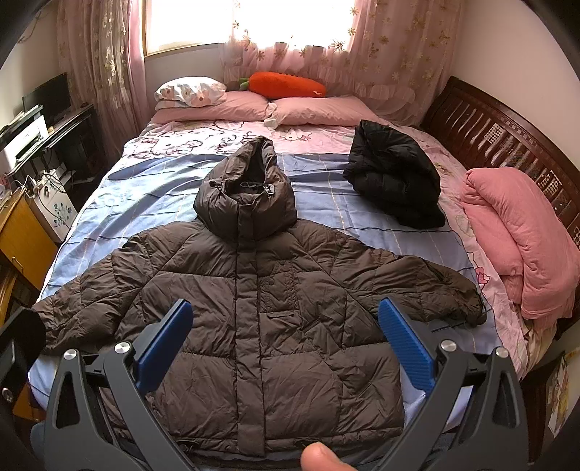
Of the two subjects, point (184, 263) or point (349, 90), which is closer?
point (184, 263)

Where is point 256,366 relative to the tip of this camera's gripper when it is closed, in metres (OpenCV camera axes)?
(-0.057, 0.197, 0.227)

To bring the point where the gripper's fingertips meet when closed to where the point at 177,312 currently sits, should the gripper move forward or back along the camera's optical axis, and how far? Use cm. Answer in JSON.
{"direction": "back", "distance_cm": 2.7}

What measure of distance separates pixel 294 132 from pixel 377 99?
2.757 ft

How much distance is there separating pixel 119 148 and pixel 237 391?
184.4 cm

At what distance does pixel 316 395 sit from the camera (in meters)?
0.319

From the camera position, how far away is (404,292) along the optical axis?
1.511ft

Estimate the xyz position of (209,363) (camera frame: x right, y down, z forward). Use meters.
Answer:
(-0.144, 0.233, 0.347)

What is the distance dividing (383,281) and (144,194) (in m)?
0.736

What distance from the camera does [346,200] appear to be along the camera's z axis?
0.695 meters

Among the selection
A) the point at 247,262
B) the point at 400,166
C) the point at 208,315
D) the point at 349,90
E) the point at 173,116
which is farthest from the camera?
the point at 349,90

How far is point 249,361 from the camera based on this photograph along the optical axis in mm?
361

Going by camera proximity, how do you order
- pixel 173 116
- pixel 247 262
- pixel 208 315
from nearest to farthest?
pixel 208 315
pixel 247 262
pixel 173 116

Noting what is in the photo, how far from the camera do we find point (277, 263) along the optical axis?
0.506 metres

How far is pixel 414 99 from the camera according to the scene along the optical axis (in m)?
1.267

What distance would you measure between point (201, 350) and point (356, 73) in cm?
167.6

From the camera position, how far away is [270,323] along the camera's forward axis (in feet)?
1.374

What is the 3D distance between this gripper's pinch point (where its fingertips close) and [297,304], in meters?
0.338

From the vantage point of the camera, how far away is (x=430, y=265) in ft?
1.712

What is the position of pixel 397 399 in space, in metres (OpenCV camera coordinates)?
(0.211, 0.311, 0.305)

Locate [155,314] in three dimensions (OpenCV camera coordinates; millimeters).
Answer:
(-271, 158, 381)

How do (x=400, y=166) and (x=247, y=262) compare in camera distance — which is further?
(x=400, y=166)

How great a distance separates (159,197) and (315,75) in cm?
125.2

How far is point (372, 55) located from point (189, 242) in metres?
1.574

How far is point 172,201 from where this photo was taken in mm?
619

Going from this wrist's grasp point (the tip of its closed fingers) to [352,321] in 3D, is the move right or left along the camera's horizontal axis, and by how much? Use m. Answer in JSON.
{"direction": "right", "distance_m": 0.131}

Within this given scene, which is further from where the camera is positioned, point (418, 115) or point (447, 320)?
point (418, 115)
